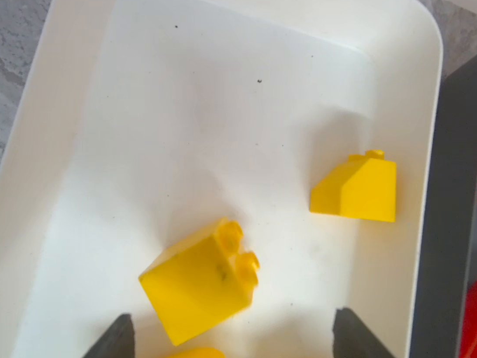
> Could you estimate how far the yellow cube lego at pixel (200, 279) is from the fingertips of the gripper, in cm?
Roughly 3.7 centimeters.
